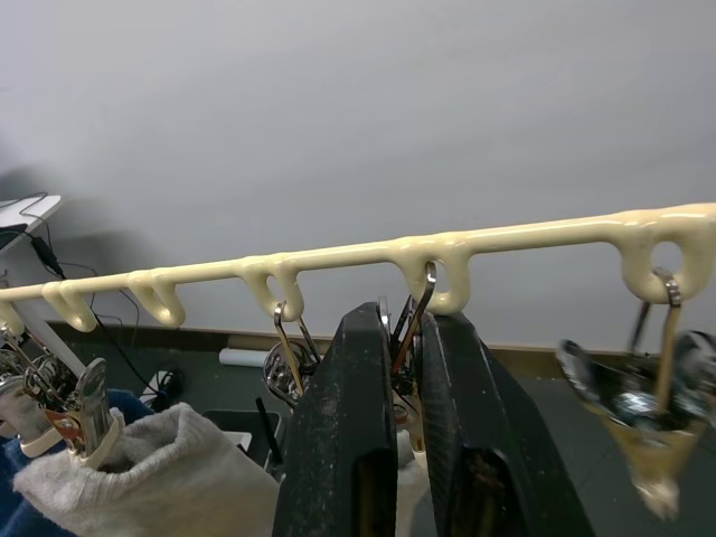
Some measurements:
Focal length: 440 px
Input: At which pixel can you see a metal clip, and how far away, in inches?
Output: (413, 324), 3.8 inches
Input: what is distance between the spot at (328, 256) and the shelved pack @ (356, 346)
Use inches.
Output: Not found.
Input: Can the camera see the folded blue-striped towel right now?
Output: No.
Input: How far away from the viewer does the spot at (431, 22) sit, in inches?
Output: Around 26.9 inches.
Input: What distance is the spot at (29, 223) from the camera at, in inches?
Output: Around 35.6 inches.
